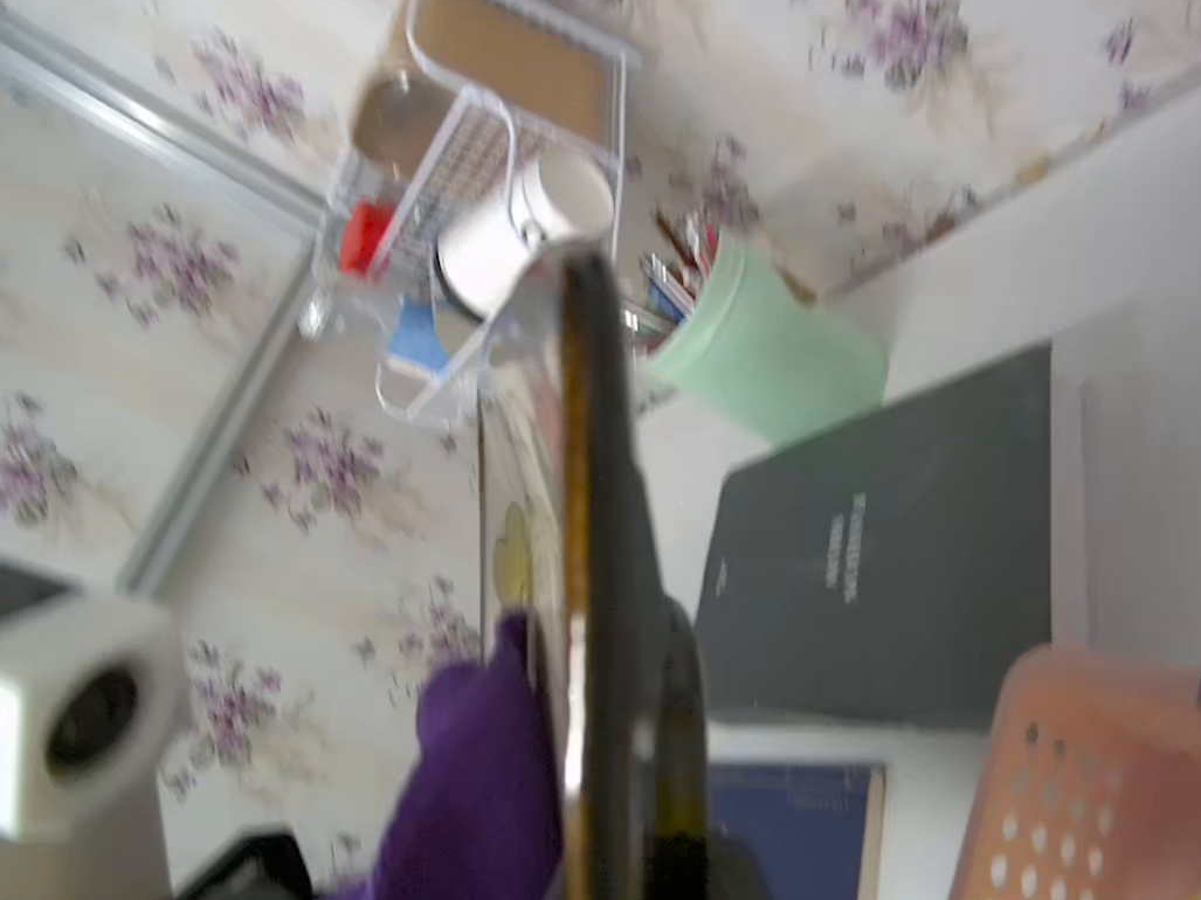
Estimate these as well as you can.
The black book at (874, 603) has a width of 18 cm.
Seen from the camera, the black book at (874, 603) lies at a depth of 43 cm.
